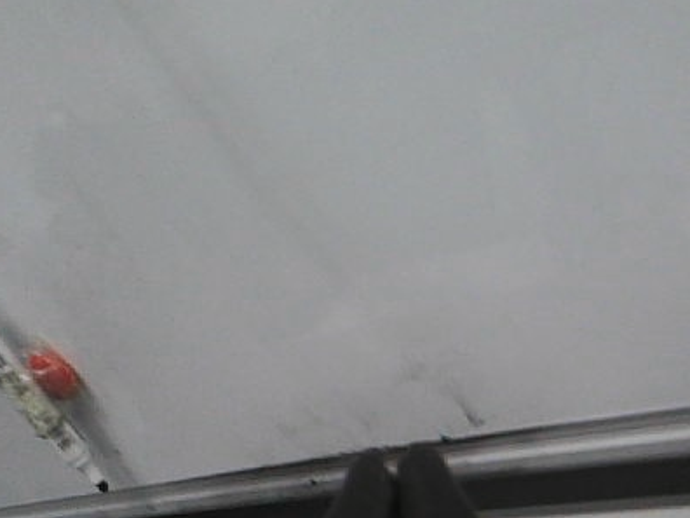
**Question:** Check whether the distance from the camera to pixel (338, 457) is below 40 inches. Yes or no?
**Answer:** Yes

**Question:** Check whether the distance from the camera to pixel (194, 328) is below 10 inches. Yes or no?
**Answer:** No

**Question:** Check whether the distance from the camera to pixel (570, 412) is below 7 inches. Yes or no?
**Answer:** No

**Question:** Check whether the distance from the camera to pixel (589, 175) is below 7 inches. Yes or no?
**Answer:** No

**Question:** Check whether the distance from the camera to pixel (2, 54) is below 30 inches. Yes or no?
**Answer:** Yes

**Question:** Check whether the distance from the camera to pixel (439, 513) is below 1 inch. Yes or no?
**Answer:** No

